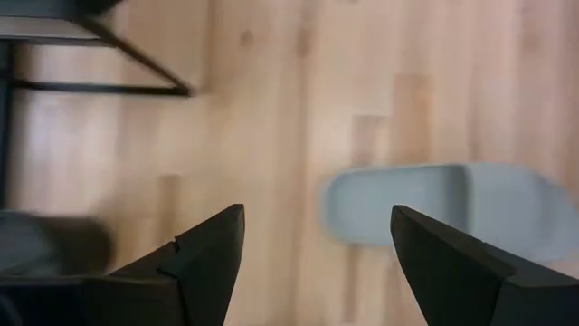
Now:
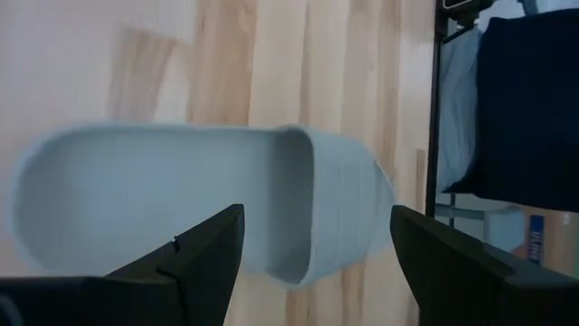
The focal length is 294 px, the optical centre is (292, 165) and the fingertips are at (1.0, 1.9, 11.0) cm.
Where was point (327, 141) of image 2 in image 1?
[484, 169]
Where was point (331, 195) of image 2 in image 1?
[487, 206]
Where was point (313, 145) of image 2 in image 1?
[471, 173]
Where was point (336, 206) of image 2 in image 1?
[492, 215]
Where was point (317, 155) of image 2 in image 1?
[473, 180]
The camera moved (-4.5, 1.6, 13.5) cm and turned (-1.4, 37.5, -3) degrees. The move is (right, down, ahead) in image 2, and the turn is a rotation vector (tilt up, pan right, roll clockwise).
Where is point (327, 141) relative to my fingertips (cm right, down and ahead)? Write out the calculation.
Same point in image 1: (484, 169)
Lens distortion: small
Without the rotation = (484, 169) rotated by (1.4, -37.5, 3) degrees = (269, 165)
Parallax in x = 269 - 327 = -58 px
Pixels from centre = 269 - 292 = -23 px
Depth = (focal length · move right - pixels from centre · move ahead) / parallax = (294 · (-4.5) - (-23) · 13.5) / (-58) = (-1323 - (-310.5)) / (-58) = -1012.5 / (-58) = 17.5 cm
Right of the camera = (x - centre x) · depth / focal length = (327 - 292) · 17.5 / 294 = 2.1 cm
Down from the camera = (y - centre y) · depth / focal length = (141 - 165) · 17.5 / 294 = -1.4 cm
Offset = (right, down, depth) - fingertips = (2.1, -1.4, 17.5) - (1.0, 1.9, 11.0) = (1.1, -3.3, 6.5) cm
Would closing now pinch that exact spot? no
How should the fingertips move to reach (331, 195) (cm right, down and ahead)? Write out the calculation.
Same point in image 1: (487, 206)
Lens distortion: small
Without the rotation = (487, 206) rotated by (1.4, -37.5, 3) degrees = (270, 196)
Parallax in x = 270 - 331 = -61 px
Pixels from centre = 270 - 292 = -22 px
Depth = (focal length · move right - pixels from centre · move ahead) / parallax = (294 · (-4.5) - (-22) · 13.5) / (-61) = (-1323 - (-297)) / (-61) = -1026 / (-61) = 16.8 cm
Right of the camera = (x - centre x) · depth / focal length = (331 - 292) · 16.8 / 294 = 2.2 cm
Down from the camera = (y - centre y) · depth / focal length = (195 - 165) · 16.8 / 294 = 1.7 cm
Offset = (right, down, depth) - fingertips = (2.2, 1.7, 16.8) - (1.0, 1.9, 11.0) = (1.2, -0.2, 5.8) cm
Would closing now pinch that exact spot? no
